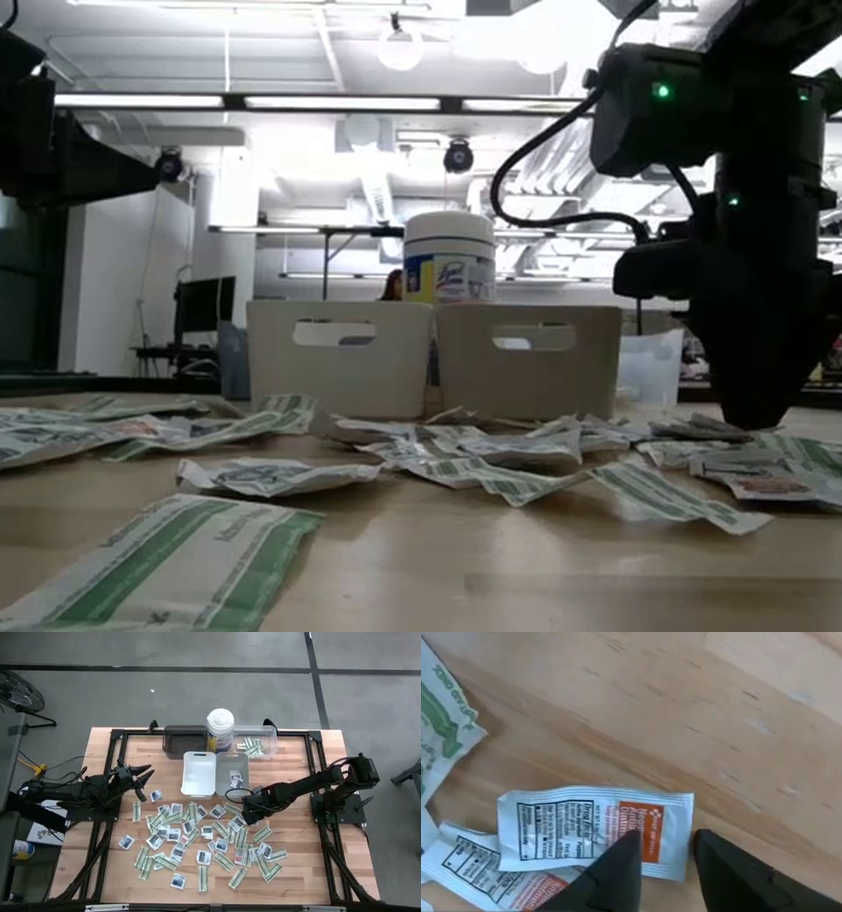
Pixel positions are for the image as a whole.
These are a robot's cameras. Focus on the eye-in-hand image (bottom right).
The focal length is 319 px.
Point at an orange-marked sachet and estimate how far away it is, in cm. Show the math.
Pixel: (595, 832)
Edge pixels: (497, 825), (690, 836)
Apparent span = √((690 - 497)² + (836 - 825)²) = 193 px
True span ≈ 5.8 cm
Depth = focal length × true span / apparent span = 319 × 5.8 / 193 = 9.6 cm
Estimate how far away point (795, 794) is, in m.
0.092
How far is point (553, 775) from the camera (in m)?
0.090
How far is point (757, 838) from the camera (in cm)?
9.6
